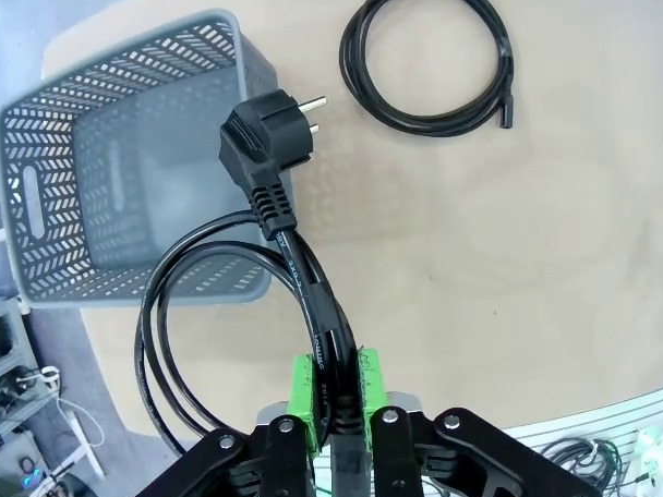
Q1. Determine whether the tan table at (510, 274) is positioned at a distance of less than 80cm from the camera. (yes/no)
A1. Yes

Q2. Determine whether the grey lattice basket at (119, 67) is positioned at a distance of less than 50cm from the camera. (yes/no)
A2. Yes

Q3. Determine whether the surface at (490, 111) is positioned at a distance of less than 25cm from the camera. (yes/no)
A3. No

